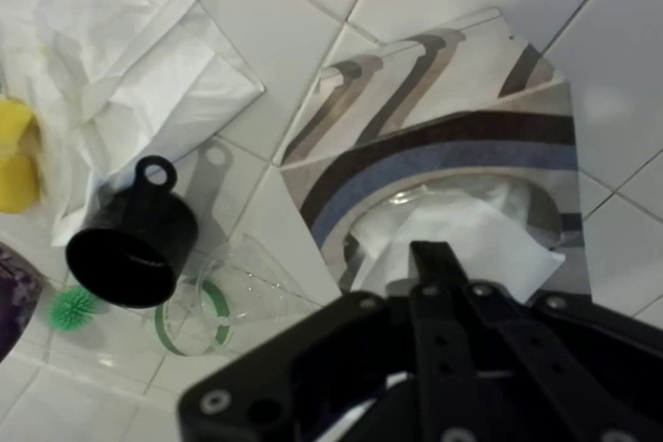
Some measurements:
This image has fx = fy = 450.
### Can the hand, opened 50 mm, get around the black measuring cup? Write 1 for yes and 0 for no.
0

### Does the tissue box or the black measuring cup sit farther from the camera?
My answer is the black measuring cup.

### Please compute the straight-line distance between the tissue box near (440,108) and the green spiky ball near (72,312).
approx 387 mm

